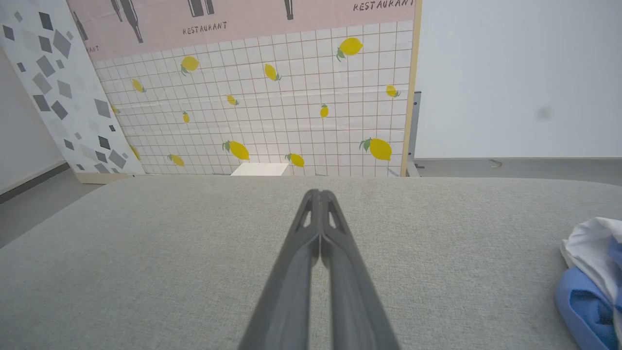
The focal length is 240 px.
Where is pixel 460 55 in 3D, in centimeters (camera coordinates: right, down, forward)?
(54.1, -42.9, 85.0)

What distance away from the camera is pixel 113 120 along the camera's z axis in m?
1.099

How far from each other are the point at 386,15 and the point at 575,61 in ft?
2.308

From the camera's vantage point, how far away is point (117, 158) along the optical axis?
1.230 metres

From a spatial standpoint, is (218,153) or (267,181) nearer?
(267,181)

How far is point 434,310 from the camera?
0.201 m

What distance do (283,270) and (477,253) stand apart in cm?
26.1

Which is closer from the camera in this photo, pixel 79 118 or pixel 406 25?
pixel 406 25

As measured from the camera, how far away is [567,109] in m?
0.854

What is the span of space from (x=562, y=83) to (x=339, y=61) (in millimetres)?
812

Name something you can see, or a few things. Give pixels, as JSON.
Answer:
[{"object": "garment", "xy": [590, 272]}]

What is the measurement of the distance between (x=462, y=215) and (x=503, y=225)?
1.71 inches

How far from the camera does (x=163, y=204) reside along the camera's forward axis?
0.411 m

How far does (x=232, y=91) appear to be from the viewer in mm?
916

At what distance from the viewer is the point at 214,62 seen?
874mm

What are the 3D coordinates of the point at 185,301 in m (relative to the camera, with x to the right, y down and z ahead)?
(-0.125, 0.127, 0.236)

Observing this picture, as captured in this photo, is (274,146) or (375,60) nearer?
(375,60)

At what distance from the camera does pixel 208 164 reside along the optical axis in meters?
1.119
